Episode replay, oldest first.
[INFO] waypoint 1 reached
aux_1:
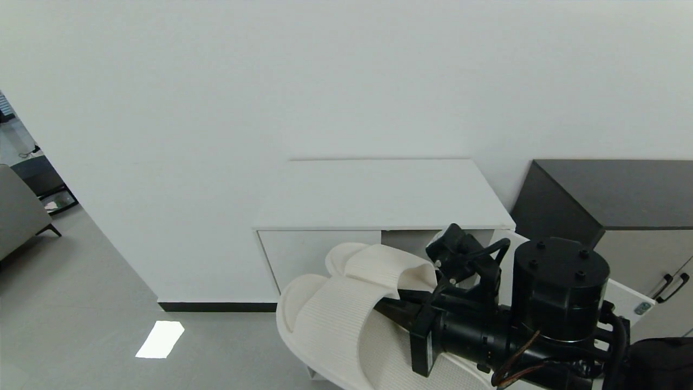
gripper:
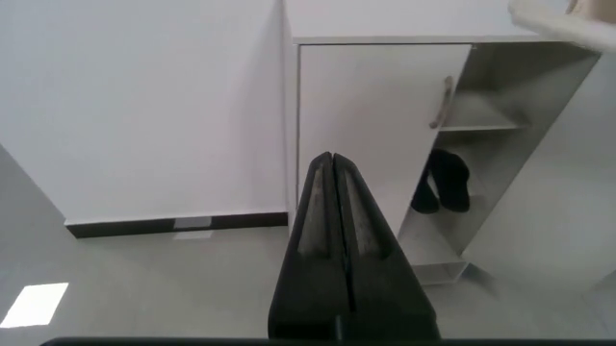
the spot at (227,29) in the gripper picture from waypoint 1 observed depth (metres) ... 0.646
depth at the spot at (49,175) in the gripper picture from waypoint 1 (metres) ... 0.854
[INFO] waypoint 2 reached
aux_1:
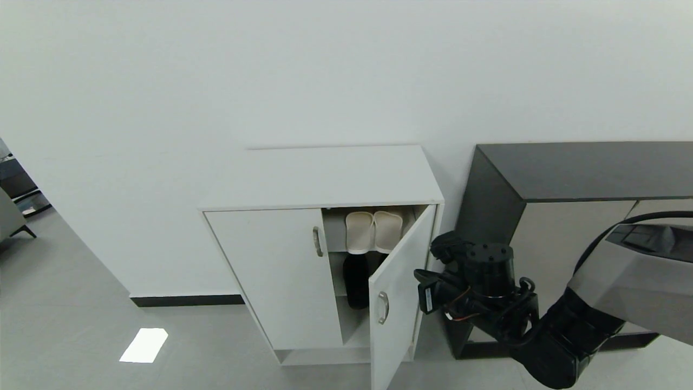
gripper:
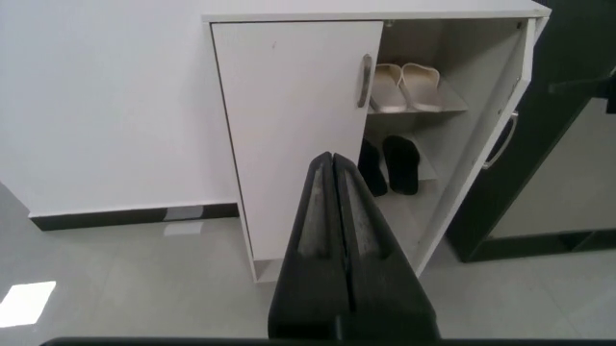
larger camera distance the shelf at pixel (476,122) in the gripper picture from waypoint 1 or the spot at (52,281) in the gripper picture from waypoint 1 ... spot at (52,281) in the gripper picture from waypoint 1
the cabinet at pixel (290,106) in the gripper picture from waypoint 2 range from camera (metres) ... 0.597
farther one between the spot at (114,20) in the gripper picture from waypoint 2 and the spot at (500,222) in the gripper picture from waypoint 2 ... spot at (500,222) in the gripper picture from waypoint 2
